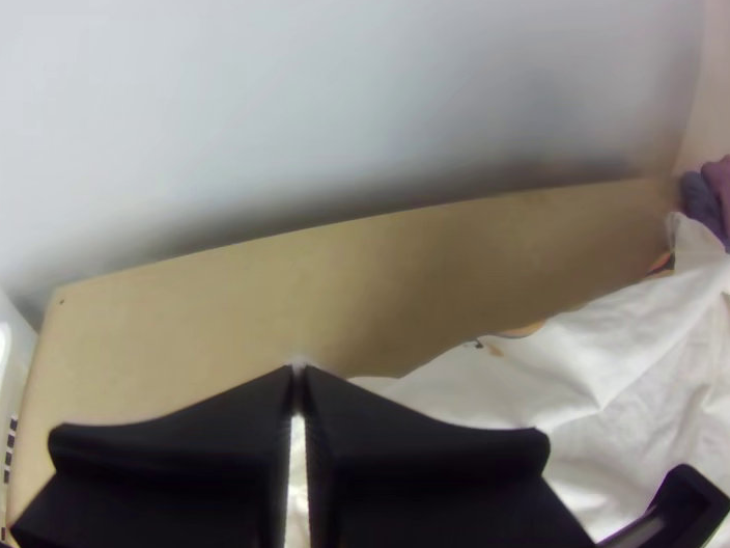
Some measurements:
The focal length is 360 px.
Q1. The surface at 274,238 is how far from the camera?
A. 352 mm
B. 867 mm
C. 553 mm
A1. A. 352 mm

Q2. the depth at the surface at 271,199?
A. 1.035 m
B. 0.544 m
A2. B. 0.544 m

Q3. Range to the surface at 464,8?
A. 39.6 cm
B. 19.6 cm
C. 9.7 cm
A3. A. 39.6 cm

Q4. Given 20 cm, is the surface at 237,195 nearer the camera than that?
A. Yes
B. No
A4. B. No

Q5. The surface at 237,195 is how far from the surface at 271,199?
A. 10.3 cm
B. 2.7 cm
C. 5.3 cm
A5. C. 5.3 cm

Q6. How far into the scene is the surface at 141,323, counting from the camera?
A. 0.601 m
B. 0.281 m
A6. B. 0.281 m

